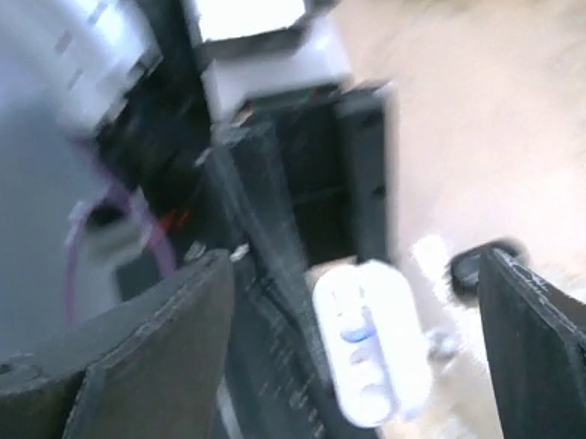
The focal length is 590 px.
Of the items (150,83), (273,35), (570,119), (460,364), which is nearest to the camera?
(273,35)

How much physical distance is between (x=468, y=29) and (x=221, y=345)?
60.1cm

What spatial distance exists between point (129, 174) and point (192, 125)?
0.545ft

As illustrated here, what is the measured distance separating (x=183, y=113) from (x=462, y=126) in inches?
12.40

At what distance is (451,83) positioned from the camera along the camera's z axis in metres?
0.609

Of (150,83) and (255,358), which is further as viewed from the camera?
(255,358)

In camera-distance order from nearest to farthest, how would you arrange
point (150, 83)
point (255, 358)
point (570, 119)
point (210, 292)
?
point (210, 292)
point (150, 83)
point (255, 358)
point (570, 119)

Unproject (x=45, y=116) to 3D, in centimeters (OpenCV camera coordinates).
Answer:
(-29.8, -12.6, 74.3)

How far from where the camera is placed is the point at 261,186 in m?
0.249

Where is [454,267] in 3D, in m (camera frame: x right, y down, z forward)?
(0.133, 0.039, 0.474)

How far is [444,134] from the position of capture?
22.67 inches

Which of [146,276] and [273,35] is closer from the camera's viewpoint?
[273,35]

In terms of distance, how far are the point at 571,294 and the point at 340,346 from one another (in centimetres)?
29.9

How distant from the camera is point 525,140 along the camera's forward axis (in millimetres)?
546

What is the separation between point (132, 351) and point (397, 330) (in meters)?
0.159

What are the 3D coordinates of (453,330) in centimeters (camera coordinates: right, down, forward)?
(13.0, 9.0, 47.2)

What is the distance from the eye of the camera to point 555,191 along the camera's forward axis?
0.509 metres

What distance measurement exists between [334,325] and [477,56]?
18.54 inches

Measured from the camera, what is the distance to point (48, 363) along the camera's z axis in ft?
0.265

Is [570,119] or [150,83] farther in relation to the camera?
[570,119]

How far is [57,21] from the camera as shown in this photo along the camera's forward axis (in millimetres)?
369

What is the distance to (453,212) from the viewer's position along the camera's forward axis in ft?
1.730

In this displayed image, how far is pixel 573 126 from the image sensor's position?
540 mm
